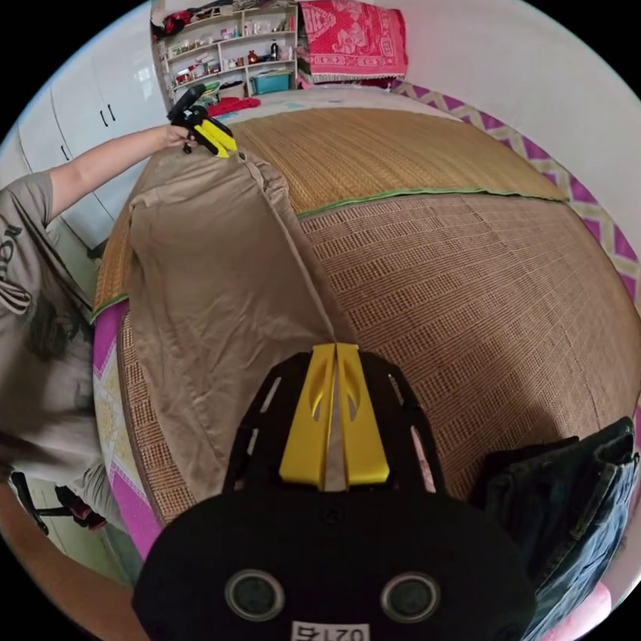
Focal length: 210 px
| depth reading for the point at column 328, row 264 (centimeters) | 39.4 |
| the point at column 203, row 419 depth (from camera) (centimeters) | 28.8 |
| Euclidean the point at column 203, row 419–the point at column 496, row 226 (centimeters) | 84.7 |
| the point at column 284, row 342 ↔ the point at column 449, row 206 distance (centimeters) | 57.2 |
